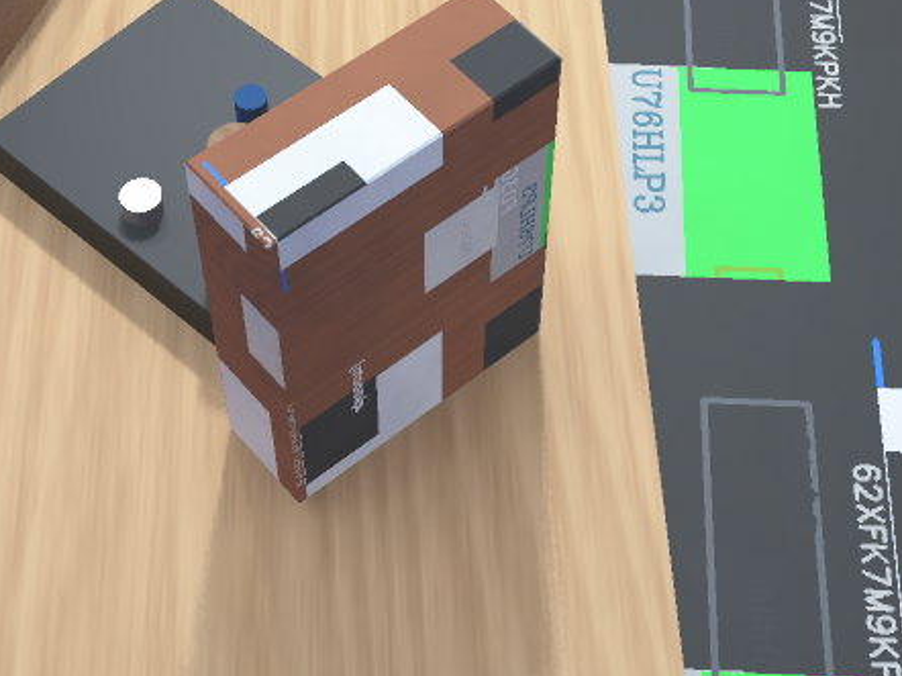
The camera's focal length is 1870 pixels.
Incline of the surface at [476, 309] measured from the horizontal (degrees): 90 deg
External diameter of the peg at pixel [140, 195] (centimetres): 1.4 cm
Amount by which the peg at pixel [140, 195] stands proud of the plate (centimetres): 0.8 cm
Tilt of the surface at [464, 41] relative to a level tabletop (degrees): 0 deg
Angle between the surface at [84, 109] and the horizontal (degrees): 0 deg
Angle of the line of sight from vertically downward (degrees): 33 deg
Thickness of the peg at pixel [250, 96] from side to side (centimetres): 1.1 cm
